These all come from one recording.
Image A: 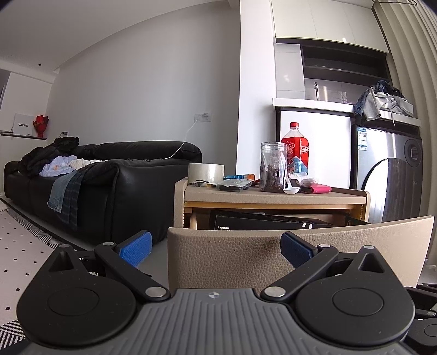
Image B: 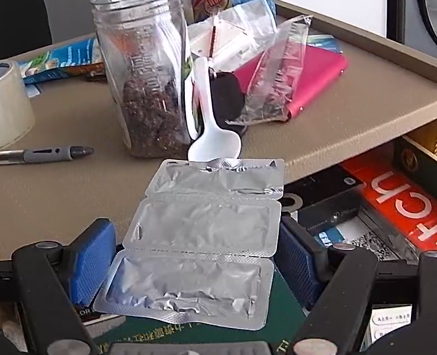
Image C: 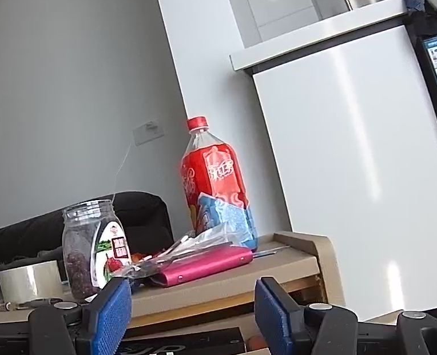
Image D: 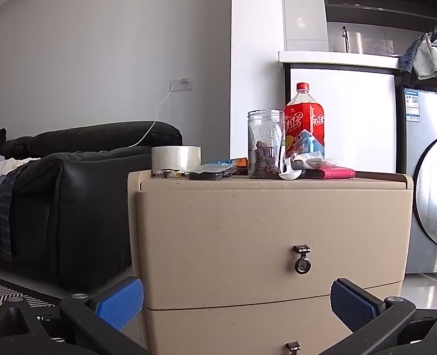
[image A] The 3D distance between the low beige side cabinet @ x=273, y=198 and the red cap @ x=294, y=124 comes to 0.4 m.
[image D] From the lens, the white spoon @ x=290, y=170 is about 0.4 m away.
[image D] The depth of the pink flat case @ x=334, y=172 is 0.5 m.
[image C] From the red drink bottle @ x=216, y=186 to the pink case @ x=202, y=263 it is 0.2 m.
